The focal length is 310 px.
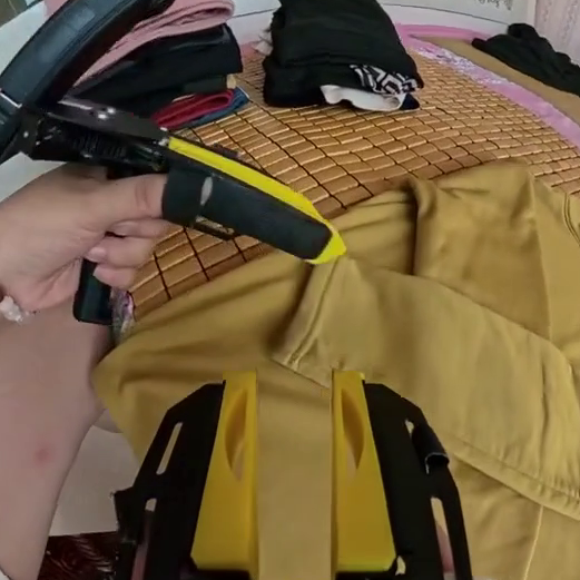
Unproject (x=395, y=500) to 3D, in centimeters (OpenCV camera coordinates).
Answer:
(2.5, 4.7, 5.8)

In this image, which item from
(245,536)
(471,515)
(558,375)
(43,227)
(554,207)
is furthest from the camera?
(554,207)

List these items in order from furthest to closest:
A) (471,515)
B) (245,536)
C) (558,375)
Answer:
(558,375) → (471,515) → (245,536)

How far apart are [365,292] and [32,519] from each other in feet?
1.27

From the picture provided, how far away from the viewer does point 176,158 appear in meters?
0.13

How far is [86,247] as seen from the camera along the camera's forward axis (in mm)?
145

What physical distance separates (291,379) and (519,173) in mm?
408

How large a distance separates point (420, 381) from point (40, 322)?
0.36 m

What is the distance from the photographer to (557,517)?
5.89 inches

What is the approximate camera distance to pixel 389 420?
0.275 feet

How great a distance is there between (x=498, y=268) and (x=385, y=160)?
0.690ft

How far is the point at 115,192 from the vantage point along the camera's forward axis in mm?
133

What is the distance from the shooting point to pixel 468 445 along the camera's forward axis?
0.628ft

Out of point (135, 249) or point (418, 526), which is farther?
point (135, 249)

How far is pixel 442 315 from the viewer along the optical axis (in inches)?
10.13

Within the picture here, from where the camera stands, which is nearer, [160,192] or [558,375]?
[160,192]

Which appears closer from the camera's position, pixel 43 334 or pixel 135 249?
pixel 135 249

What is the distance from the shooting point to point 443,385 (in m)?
0.22

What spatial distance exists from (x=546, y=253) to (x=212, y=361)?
0.39 meters

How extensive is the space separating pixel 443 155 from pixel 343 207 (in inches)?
8.07

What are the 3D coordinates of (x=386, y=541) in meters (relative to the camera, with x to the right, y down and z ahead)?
(0.021, 0.051, 0.049)

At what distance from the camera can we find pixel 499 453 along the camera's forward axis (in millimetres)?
185

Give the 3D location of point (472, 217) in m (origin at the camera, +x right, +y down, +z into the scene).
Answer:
(0.212, -0.096, 0.336)
